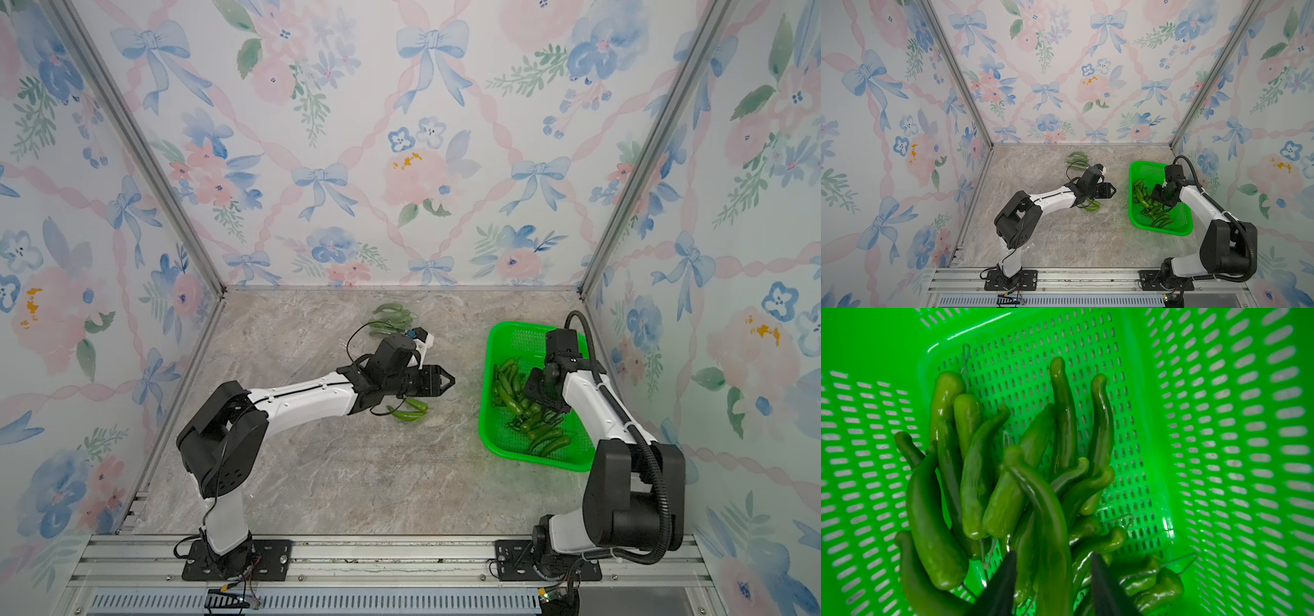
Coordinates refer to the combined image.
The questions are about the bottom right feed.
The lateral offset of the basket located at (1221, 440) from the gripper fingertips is 0.093 m right.
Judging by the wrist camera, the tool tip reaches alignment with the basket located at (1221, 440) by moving up.
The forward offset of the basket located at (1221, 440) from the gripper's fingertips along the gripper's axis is 0.031 m.
